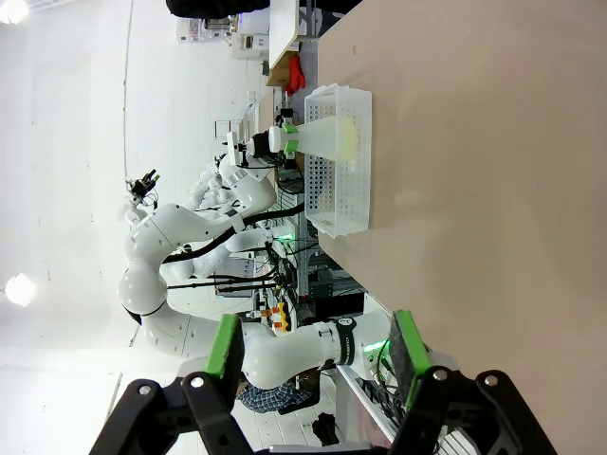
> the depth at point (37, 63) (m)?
3.260
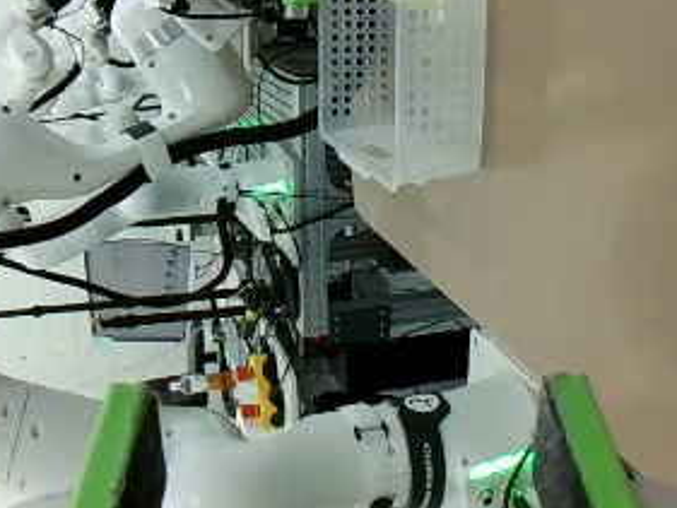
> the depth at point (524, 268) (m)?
0.617
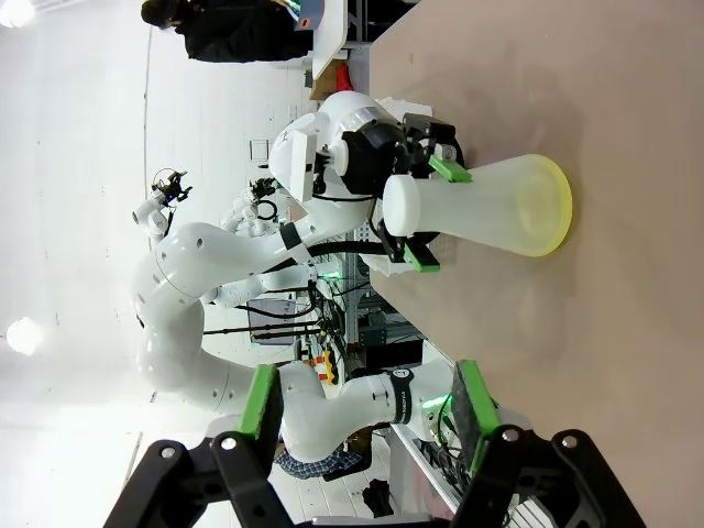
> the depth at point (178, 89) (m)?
3.794
